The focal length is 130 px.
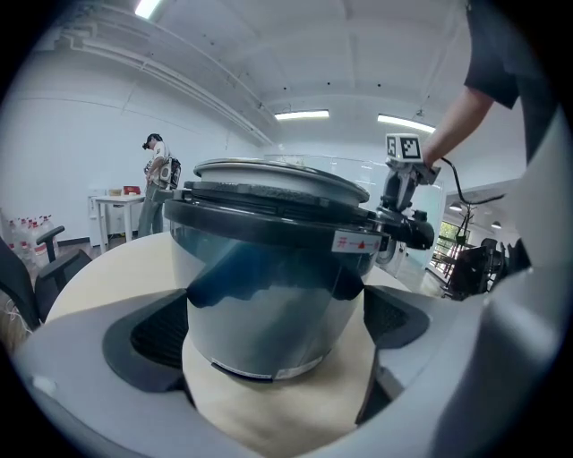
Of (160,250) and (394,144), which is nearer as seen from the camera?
(394,144)

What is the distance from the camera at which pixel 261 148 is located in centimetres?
434.8

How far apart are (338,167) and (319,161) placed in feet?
1.99

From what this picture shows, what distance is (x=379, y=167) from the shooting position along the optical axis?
3.07m

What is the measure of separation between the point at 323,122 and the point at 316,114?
1422 millimetres

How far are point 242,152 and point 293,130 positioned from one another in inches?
70.94

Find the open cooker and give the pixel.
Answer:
(269, 305)

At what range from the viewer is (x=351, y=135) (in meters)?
3.21

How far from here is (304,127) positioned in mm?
3664

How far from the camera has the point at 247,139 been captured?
3761 mm

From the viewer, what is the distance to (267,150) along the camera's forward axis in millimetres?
4276

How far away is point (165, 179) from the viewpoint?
49.64 inches

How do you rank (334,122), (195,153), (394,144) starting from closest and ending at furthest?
1. (394,144)
2. (195,153)
3. (334,122)

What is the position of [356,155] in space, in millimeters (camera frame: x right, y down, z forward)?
(2023, -2024, 3253)

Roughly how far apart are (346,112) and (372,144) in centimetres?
116.2

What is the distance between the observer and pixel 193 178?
2630 millimetres

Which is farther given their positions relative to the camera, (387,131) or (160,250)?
(387,131)

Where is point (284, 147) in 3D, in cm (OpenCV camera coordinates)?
(-0.8, -262.4, 402.8)
